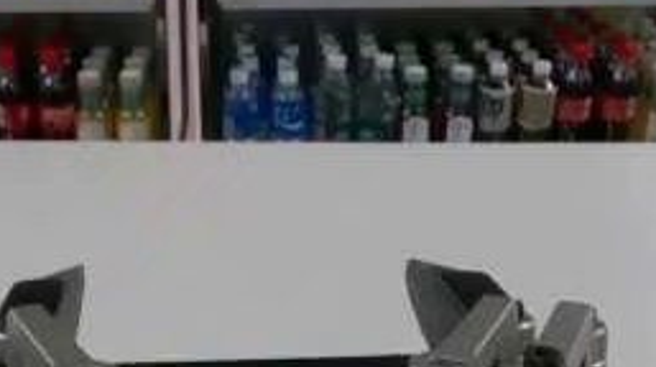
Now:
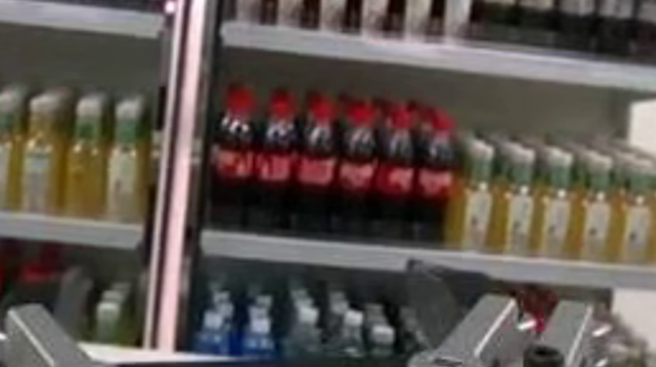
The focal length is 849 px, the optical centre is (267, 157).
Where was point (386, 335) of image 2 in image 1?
[419, 74]
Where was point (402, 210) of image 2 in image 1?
out of view
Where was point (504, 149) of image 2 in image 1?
out of view
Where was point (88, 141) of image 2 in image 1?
out of view
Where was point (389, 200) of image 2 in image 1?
out of view
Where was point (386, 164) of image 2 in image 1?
out of view
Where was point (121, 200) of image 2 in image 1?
out of view
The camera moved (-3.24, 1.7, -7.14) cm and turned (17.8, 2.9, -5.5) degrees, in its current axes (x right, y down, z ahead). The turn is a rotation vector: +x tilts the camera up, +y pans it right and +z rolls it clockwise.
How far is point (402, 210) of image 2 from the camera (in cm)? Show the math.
Match in image 1: out of view, so can't triangulate
Depth by eye ≈ 150.3 cm
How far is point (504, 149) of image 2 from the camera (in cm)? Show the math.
Match in image 1: out of view, so can't triangulate
Depth by eye ≈ 151.4 cm
